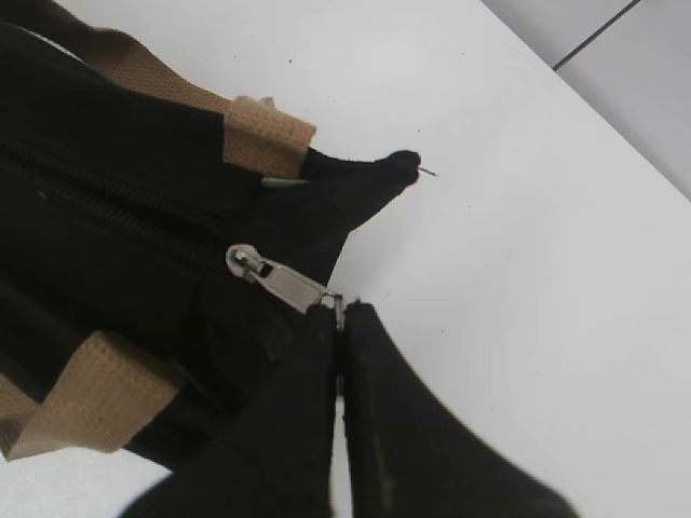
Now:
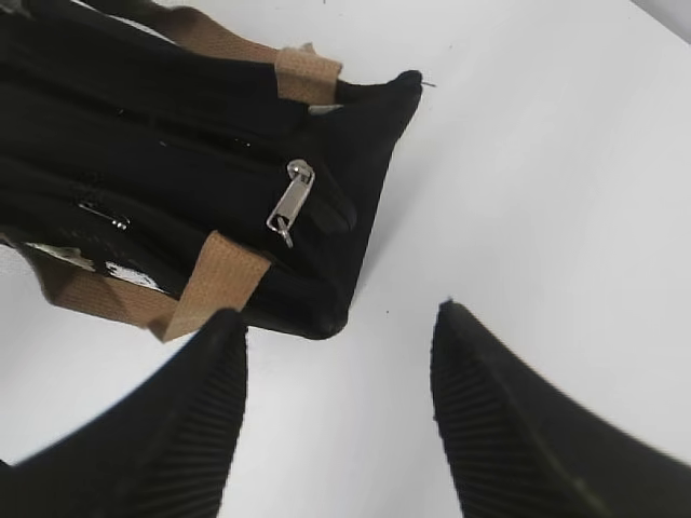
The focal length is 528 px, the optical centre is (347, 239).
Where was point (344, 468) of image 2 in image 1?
out of view
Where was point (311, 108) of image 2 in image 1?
[266, 180]
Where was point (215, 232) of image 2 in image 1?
[97, 334]
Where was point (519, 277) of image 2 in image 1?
[469, 404]
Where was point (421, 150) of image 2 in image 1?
[375, 245]
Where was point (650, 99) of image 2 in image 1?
[611, 225]
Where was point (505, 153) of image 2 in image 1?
[464, 261]
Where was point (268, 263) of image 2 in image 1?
[173, 392]
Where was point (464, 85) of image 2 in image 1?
[427, 182]
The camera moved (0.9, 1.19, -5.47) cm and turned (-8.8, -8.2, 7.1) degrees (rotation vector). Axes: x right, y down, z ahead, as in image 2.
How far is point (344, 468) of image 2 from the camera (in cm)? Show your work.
In image 1: out of view, so can't triangulate
Depth ≈ 37.7 cm
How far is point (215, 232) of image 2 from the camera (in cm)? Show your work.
In image 1: (97, 334)
Lens distortion: small
Corrected for the turn = (97, 334) rotated by (8.8, 8.2, -7.1) degrees = (195, 273)
Shift in y = 273 - 232 = 41 px
Pixels from centre = 273 - 239 = 34 px
Depth = (focal length · move down - pixels from centre · move ahead) / shift = (528 · 1.19 - 34 · (-5.47)) / 41 = (628.32 - (-185.98)) / 41 = 814.3 / 41 = 19.9 cm
